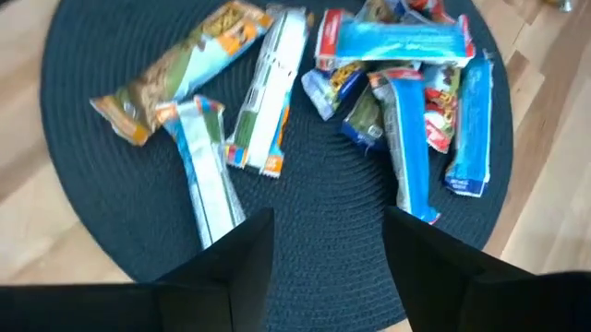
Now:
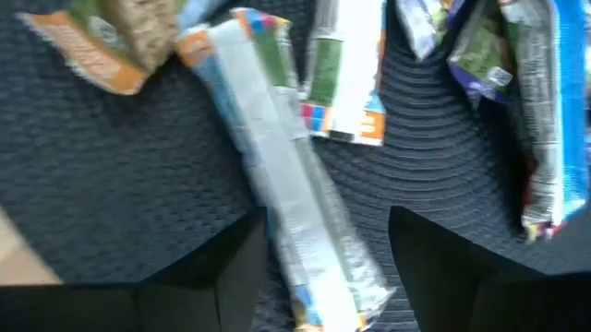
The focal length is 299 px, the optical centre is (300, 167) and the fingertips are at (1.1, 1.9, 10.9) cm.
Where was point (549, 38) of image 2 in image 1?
[396, 110]
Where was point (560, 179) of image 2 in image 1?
[408, 199]
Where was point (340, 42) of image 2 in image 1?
[255, 114]
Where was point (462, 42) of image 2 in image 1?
[353, 109]
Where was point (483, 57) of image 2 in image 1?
[364, 119]
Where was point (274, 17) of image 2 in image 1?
[217, 102]
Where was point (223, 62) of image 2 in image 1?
[183, 125]
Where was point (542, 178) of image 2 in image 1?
[400, 198]
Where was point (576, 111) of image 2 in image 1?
[420, 155]
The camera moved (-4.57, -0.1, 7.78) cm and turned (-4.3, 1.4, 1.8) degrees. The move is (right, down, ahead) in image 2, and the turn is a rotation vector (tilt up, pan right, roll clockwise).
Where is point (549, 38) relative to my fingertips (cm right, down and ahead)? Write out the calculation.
Match in image 1: (396, 110)
Lens distortion: small
Corrected for the turn = (396, 110) rotated by (4.3, -1.4, -1.8) degrees = (387, 84)
Parallax in x = 387 - 549 = -162 px
Pixels from centre = 387 - 300 = 87 px
Depth = (focal length * move right - pixels from centre * move ahead) / parallax = (299 * (-4.57) - 87 * 7.78) / (-162) = (-1366.43 - 676.86) / (-162) = -2043.29 / (-162) = 12.6 cm
Right of the camera ~ 10.6 cm
Down from the camera ~ -5.6 cm
Offset = (right, down, depth) - fingertips = (10.6, -5.6, 12.6) - (1.1, 1.9, 10.9) = (9.5, -7.5, 1.7) cm
Between the fingers? no
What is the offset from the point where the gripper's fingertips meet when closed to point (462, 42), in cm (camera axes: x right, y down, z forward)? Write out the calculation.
Match in image 1: (353, 109)
Lens distortion: small
Corrected for the turn = (353, 109) rotated by (4.3, -1.4, -1.8) degrees = (344, 84)
Parallax in x = 344 - 462 = -118 px
Pixels from centre = 344 - 300 = 44 px
Depth = (focal length * move right - pixels from centre * move ahead) / parallax = (299 * (-4.57) - 44 * 7.78) / (-118) = (-1366.43 - 342.32) / (-118) = -1708.75 / (-118) = 14.5 cm
Right of the camera = (x - centre x) * depth / focal length = (462 - 300) * 14.5 / 299 = 7.9 cm
Down from the camera = (y - centre y) * depth / focal length = (42 - 167) * 14.5 / 299 = -6.1 cm
Offset = (right, down, depth) - fingertips = (7.9, -6.1, 14.5) - (1.1, 1.9, 10.9) = (6.8, -8.0, 3.6) cm
Between the fingers? no
